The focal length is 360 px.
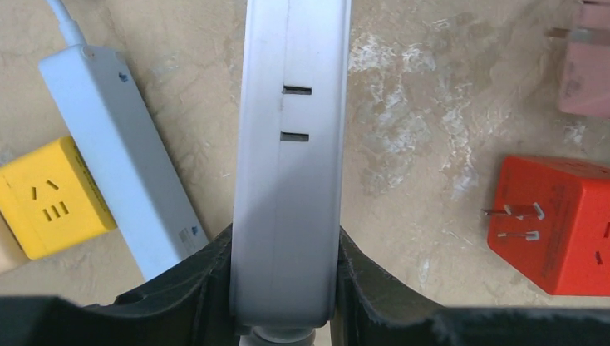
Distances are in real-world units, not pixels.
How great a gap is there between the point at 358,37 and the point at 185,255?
6.79 inches

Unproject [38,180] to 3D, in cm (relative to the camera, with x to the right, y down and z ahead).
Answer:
(-14.9, 0.4, 19.9)

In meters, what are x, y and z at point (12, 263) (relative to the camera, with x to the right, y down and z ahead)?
(-0.171, 0.053, 0.208)

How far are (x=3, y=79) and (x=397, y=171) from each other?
0.28 meters

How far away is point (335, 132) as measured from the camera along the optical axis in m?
0.10

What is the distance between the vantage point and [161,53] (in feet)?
0.77

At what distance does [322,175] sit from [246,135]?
2.4cm

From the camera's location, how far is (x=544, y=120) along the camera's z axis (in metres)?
0.21

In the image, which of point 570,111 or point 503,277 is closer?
point 570,111

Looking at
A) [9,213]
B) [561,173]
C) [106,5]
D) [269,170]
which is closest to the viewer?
[269,170]

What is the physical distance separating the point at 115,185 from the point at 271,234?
0.14m

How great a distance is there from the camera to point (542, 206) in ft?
0.59

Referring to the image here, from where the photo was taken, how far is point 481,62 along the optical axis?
0.21 m

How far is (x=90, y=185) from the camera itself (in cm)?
20.2

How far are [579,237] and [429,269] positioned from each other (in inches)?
3.98

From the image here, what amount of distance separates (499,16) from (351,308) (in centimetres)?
20.3

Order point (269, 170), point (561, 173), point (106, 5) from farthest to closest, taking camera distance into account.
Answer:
point (106, 5), point (561, 173), point (269, 170)

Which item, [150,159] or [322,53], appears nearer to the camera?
[322,53]

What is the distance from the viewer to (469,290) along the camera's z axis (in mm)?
246

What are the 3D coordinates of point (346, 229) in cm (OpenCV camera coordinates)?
(2.9, 3.9, 24.7)

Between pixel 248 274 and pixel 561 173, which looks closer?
pixel 248 274

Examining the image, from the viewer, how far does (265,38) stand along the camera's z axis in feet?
0.32

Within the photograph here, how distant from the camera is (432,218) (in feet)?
0.78
